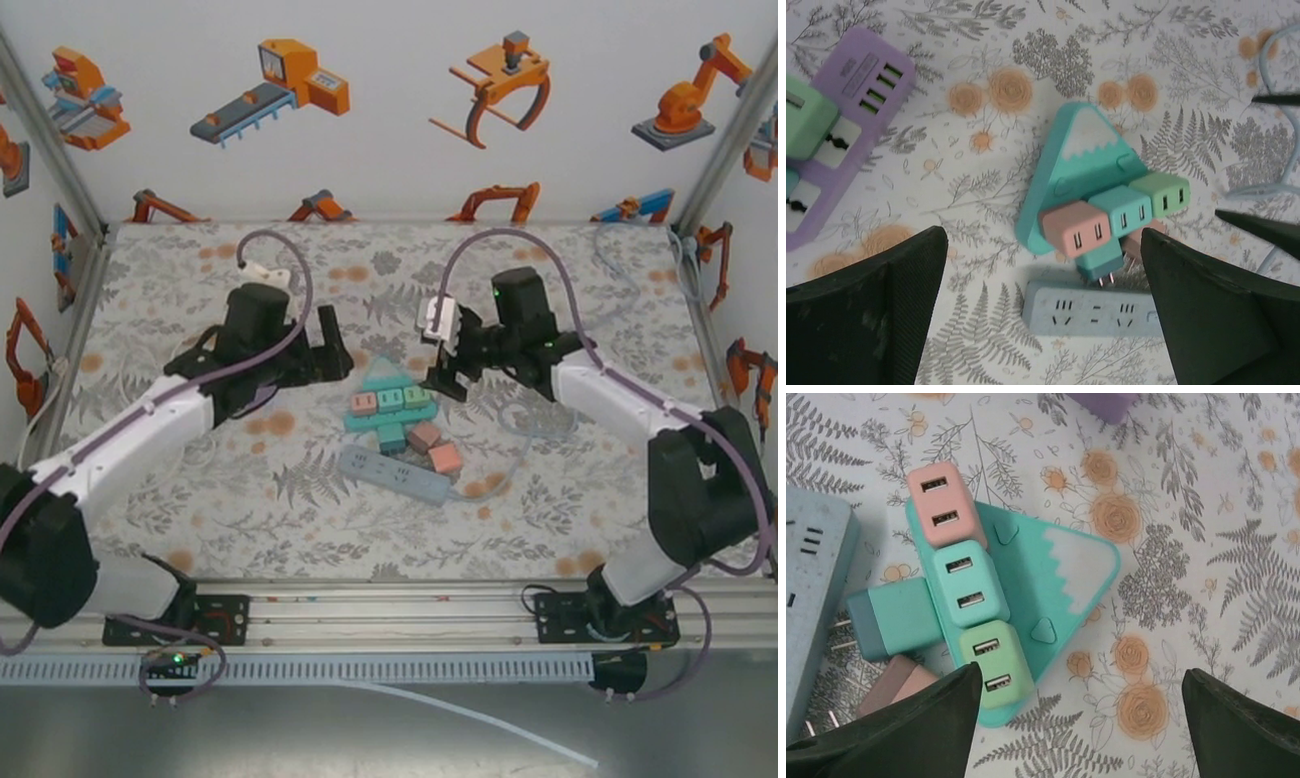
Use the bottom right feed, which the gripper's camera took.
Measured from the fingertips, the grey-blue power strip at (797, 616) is 17.0 cm away.
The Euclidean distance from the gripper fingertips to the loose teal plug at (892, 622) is 13.5 cm.
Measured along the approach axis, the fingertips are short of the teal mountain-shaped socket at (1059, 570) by 9.9 cm.
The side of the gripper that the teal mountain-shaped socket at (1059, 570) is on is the left.
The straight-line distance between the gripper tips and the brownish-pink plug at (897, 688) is 12.9 cm.
